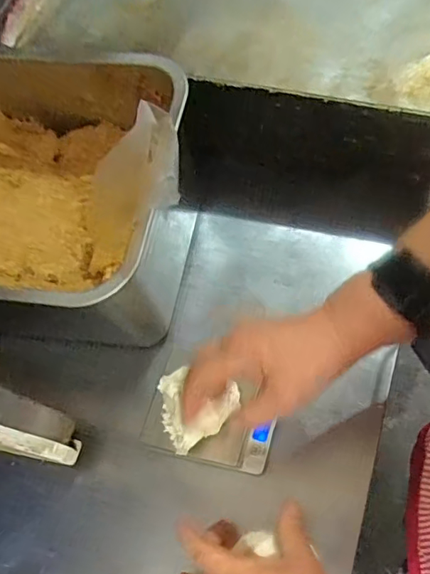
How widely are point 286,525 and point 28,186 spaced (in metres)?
0.436

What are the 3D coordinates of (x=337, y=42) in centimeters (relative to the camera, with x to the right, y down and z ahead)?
(14.1, -26.1, 60.8)

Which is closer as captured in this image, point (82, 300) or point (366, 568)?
point (82, 300)

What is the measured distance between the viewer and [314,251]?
1.904ft

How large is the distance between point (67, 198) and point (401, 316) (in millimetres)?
397

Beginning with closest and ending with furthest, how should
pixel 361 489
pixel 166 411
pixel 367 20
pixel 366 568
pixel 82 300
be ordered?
pixel 82 300, pixel 166 411, pixel 367 20, pixel 361 489, pixel 366 568

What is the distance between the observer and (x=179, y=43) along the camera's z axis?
0.645 meters

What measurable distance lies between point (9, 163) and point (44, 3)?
0.217 meters

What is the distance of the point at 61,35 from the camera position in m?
0.702

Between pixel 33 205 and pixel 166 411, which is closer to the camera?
pixel 166 411

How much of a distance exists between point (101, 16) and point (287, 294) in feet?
1.271

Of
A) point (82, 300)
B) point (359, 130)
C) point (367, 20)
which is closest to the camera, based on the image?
point (82, 300)

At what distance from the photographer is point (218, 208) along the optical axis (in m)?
0.626

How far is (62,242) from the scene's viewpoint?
1.915 feet

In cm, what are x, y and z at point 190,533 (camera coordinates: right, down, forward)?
(-1.9, 19.7, 39.4)

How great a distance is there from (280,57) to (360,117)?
12.6 centimetres

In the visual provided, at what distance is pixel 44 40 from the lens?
71.0cm

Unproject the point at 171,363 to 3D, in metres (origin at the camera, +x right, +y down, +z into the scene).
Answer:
(-0.041, 0.082, 0.543)

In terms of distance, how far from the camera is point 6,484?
1.739ft

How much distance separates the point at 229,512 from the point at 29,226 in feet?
1.747

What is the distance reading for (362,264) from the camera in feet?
1.813

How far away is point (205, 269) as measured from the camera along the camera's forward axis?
60.9 centimetres

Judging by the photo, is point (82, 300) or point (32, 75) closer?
point (82, 300)
